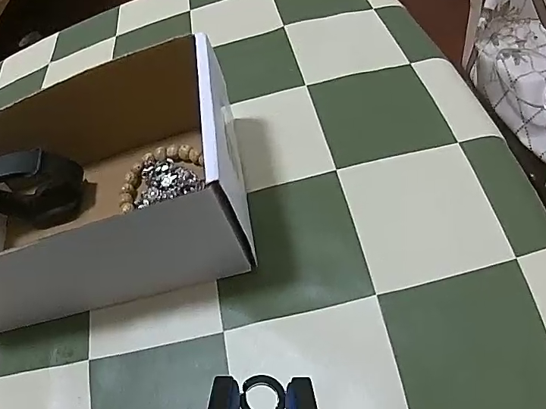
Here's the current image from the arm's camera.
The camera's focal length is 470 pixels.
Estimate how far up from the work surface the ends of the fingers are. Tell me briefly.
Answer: The drop is 3.0 in.
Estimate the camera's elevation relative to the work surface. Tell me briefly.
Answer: The camera is at 8.1 in.
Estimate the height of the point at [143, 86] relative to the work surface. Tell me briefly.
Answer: Its height is 1.8 in.
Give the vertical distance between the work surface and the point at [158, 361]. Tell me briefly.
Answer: Its height is 0.0 in.
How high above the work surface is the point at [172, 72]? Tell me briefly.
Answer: It's 2.0 in up.
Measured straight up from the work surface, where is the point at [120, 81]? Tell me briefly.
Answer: Its height is 2.2 in.
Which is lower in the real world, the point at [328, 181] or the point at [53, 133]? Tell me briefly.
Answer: It's the point at [328, 181].
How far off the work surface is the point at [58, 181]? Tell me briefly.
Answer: Its height is 1.1 in.
